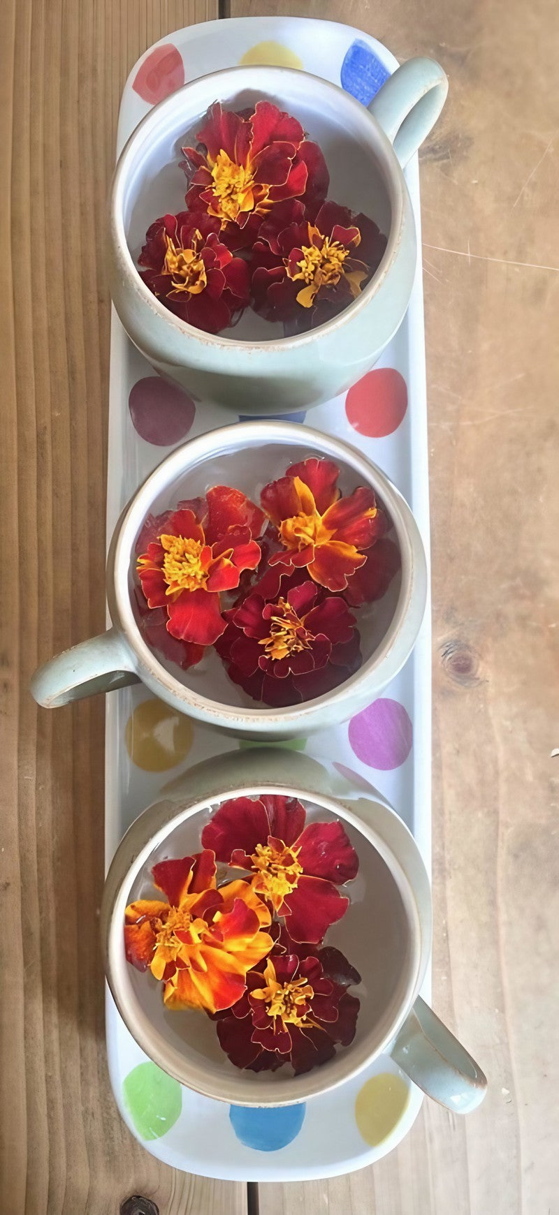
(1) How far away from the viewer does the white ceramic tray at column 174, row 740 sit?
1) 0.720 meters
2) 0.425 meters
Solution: 2) 0.425 meters
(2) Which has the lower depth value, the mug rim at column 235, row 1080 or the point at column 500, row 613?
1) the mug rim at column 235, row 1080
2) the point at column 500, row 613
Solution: 1) the mug rim at column 235, row 1080
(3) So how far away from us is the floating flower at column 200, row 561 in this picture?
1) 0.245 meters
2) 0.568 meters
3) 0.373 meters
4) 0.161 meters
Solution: 3) 0.373 meters
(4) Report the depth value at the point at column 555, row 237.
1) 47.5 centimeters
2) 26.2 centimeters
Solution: 1) 47.5 centimeters
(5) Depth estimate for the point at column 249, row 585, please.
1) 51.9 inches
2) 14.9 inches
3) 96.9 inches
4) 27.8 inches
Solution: 2) 14.9 inches
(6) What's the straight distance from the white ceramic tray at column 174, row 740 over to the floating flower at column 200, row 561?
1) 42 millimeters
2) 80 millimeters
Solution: 2) 80 millimeters
